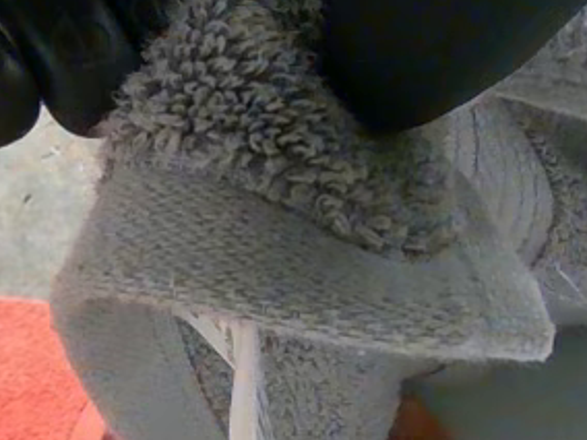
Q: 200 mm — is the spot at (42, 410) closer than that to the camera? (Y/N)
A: N
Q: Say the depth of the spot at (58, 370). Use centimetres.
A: Looks like 28.1 cm.
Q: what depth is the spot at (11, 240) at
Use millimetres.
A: 601 mm from the camera.
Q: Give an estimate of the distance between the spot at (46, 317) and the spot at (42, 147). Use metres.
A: My estimate is 0.315 m.
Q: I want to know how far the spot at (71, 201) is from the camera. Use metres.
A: The depth is 0.616 m.
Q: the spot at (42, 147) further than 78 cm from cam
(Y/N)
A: N
